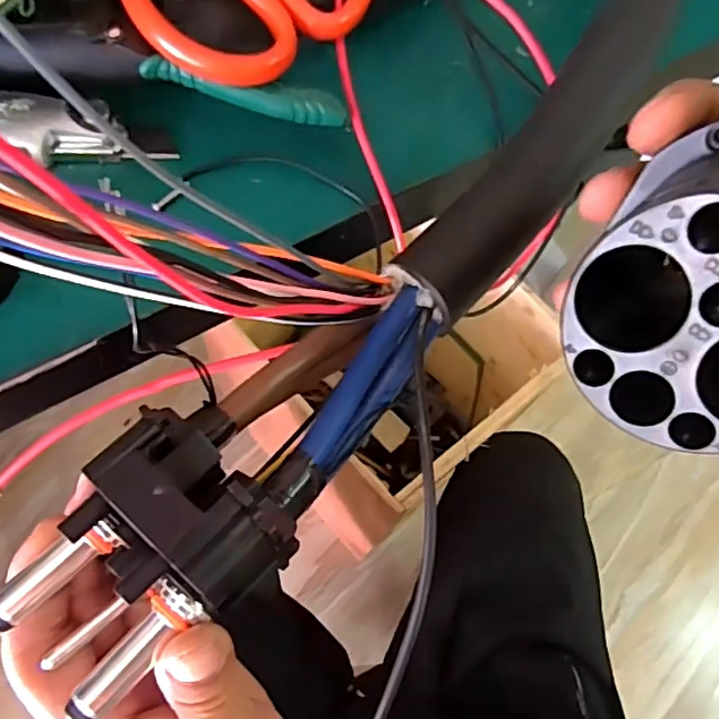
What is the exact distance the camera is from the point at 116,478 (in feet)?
0.53

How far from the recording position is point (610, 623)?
1053 mm

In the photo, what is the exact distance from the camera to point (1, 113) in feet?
0.99

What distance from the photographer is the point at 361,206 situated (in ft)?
1.05

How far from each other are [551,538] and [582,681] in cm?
13.8

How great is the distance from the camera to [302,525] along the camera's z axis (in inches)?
41.56

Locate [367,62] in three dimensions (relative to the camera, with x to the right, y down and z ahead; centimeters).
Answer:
(0.2, -14.9, 36.4)

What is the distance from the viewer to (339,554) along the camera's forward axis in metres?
1.03

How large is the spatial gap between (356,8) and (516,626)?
42.1 cm

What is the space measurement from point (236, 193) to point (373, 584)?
0.85 metres

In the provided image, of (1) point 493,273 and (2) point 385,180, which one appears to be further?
(2) point 385,180

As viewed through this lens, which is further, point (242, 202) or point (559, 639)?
point (559, 639)

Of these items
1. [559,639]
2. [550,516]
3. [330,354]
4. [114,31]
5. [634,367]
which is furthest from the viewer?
[550,516]

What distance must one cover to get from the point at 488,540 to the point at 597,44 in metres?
0.41

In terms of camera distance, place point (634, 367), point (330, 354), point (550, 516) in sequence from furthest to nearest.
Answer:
1. point (550, 516)
2. point (330, 354)
3. point (634, 367)

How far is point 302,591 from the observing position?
100.9cm

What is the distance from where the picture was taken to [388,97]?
1.167 feet

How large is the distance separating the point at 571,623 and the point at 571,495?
163mm

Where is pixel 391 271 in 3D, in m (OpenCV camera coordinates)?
(0.010, -0.027, 0.221)

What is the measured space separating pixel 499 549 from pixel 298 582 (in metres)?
0.56

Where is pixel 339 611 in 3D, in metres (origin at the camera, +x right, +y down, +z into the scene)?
(-0.035, 0.437, 1.020)

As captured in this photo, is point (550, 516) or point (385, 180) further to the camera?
point (550, 516)

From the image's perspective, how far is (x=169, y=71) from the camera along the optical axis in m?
0.30
